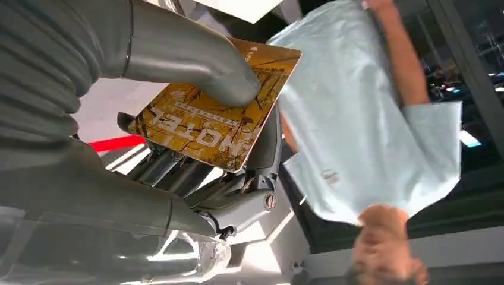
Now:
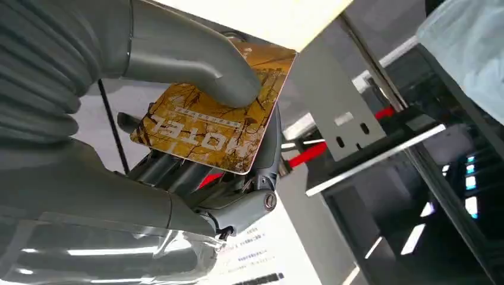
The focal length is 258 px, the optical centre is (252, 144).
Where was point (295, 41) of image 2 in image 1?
[251, 15]
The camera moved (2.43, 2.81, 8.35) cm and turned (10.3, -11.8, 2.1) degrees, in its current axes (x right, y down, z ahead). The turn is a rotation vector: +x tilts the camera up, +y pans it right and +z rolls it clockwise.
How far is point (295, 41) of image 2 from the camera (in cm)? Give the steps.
Same point in image 1: (251, 15)
Lens distortion: small
Without the rotation = (251, 15) rotated by (-10.3, 11.8, -2.1) degrees = (299, 66)
Shift in y = 66 - 41 = 25 px
Pixels from centre = 66 - 144 = -78 px
Depth = (focal length * move down - pixels from centre * move ahead) / shift = (258 * 2.81 - (-78) * 8.35) / 25 = (724.98 - (-651.3)) / 25 = 1376.28 / 25 = 55.1 cm
